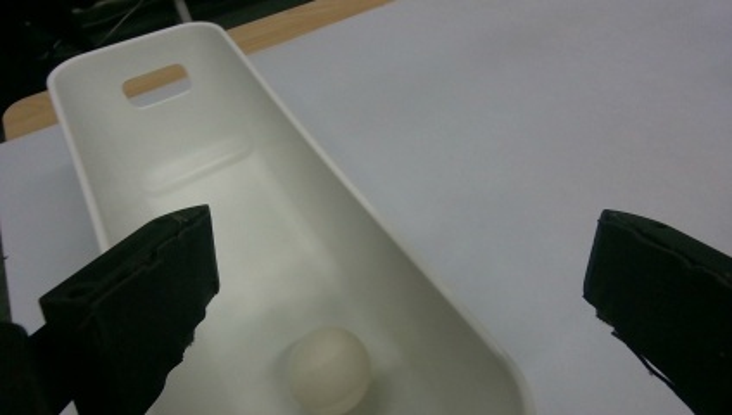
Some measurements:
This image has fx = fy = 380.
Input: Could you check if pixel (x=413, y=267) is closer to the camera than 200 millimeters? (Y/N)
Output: Y
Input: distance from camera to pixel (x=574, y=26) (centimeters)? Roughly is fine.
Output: Around 40 centimeters.
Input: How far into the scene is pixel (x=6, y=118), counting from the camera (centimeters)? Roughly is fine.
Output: Its depth is about 36 centimeters.
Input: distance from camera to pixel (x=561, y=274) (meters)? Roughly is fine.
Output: I'd estimate 0.23 meters.
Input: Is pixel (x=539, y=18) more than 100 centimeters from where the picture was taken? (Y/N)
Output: N
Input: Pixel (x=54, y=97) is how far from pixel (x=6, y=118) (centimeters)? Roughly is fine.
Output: Just about 26 centimeters.
